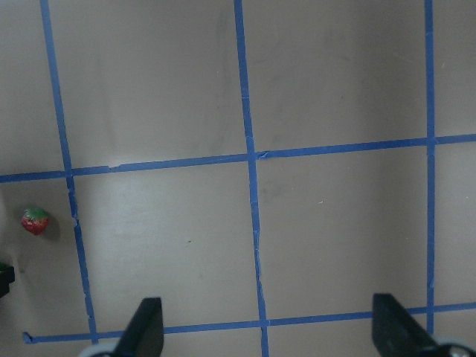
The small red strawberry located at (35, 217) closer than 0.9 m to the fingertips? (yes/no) yes
